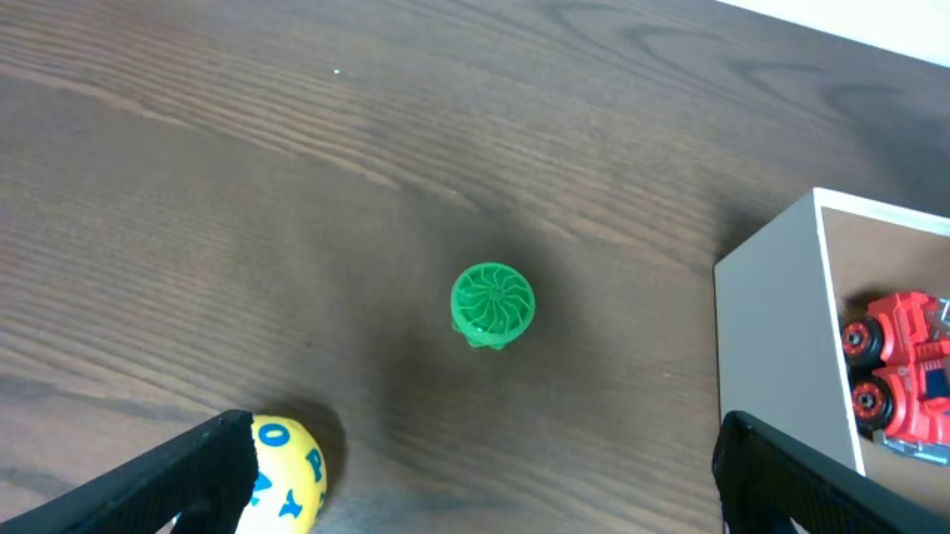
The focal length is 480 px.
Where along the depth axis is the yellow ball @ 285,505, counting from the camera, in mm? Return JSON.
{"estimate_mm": 205}
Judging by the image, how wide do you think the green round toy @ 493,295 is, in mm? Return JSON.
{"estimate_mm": 51}
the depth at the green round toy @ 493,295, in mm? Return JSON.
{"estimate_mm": 295}
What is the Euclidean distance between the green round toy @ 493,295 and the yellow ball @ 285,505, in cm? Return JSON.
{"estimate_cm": 15.4}
